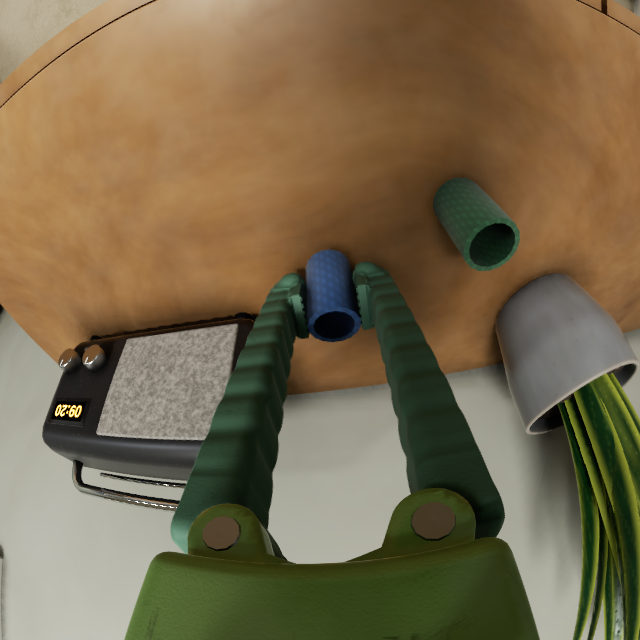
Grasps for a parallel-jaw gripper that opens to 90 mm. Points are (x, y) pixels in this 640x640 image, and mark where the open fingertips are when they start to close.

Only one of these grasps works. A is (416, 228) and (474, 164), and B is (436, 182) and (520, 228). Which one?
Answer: B

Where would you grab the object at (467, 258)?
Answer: [[441, 248], [506, 194]]

